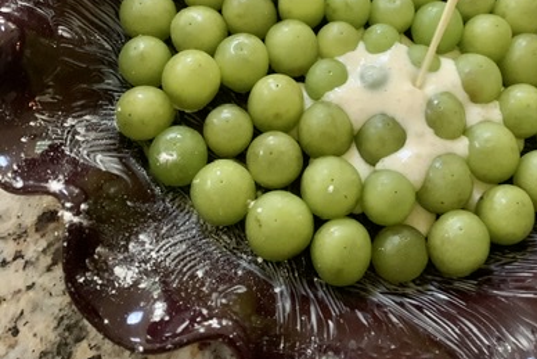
> Would a 1 centimeter slot accommodate the green grape at pixel (278, 225) widthwise? True or false?
False
